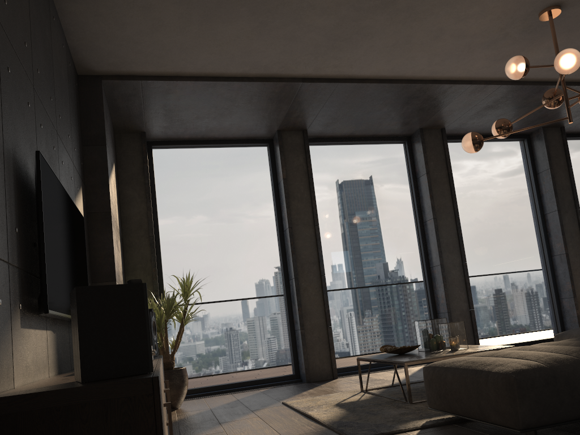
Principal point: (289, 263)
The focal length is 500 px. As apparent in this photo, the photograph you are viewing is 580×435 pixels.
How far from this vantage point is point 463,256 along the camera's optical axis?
640cm

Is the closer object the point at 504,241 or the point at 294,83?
the point at 294,83

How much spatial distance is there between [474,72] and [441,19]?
1227 mm

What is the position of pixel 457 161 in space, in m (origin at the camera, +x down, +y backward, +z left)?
(-1.41, -6.94, -2.33)

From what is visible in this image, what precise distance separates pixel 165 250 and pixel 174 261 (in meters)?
0.17

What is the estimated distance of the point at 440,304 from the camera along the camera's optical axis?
636 cm

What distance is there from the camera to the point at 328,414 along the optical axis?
11.5ft

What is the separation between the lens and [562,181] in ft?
22.9

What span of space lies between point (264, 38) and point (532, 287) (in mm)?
5021

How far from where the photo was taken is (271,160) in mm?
6235

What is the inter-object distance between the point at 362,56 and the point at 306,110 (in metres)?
1.06

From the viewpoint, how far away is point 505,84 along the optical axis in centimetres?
551

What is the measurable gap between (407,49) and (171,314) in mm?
3306

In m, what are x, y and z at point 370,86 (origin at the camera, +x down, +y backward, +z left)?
(-1.83, -5.18, -0.84)

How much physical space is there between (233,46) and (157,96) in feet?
3.40

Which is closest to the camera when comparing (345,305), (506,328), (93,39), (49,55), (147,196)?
(49,55)

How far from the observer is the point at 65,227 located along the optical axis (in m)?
2.71

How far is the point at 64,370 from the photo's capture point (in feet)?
9.15

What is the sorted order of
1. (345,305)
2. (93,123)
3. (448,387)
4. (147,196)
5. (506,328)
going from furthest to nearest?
(506,328) → (345,305) → (147,196) → (93,123) → (448,387)

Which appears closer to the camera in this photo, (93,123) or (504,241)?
(93,123)

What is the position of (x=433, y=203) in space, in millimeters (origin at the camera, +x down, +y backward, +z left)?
(-772, -6402, -1830)

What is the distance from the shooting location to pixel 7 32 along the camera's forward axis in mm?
2166

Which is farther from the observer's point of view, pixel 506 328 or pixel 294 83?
pixel 506 328
